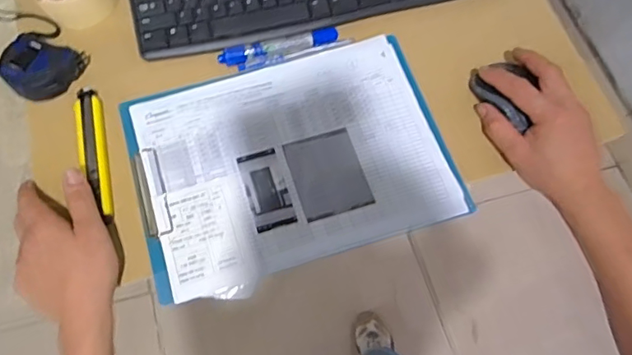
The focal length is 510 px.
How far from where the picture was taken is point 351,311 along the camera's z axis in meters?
1.54

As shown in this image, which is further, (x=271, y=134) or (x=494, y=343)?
(x=494, y=343)

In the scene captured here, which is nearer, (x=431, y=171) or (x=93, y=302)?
(x=93, y=302)

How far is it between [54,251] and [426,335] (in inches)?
52.18

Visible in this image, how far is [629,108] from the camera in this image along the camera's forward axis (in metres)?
1.68

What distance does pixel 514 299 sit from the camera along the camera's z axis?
151.6 cm

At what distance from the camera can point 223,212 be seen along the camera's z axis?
1.635 feet

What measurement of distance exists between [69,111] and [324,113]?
0.27 meters

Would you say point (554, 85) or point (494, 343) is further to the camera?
point (494, 343)

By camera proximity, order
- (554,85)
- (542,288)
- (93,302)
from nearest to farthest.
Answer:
1. (93,302)
2. (554,85)
3. (542,288)

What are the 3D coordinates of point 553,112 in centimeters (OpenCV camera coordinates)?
(22.3, -6.1, 49.4)

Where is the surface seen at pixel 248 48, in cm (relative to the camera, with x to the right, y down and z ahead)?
(-7.6, -14.3, 55.7)

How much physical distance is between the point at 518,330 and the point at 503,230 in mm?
289

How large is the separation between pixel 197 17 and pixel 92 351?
35.8 cm

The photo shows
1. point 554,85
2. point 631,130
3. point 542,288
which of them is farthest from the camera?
point 631,130

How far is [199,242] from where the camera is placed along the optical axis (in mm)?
485

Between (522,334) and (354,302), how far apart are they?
485 mm

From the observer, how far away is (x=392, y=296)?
1579mm

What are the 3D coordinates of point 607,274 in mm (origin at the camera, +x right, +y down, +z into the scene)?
(269, 90, 489)

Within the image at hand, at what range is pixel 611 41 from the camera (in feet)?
5.56

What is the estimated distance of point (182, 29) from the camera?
0.56m

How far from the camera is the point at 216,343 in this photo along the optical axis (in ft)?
4.75

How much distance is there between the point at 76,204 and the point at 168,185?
88 mm
